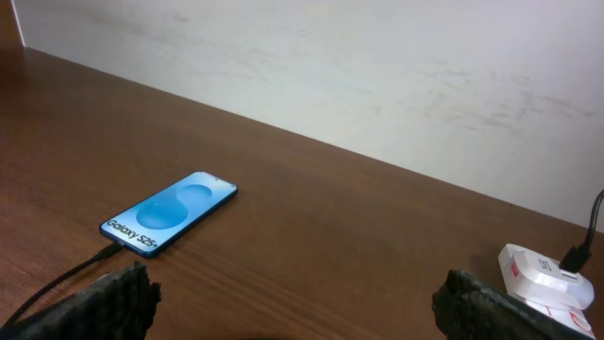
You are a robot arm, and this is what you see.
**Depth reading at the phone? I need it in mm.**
338 millimeters

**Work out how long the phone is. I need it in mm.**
157 millimeters

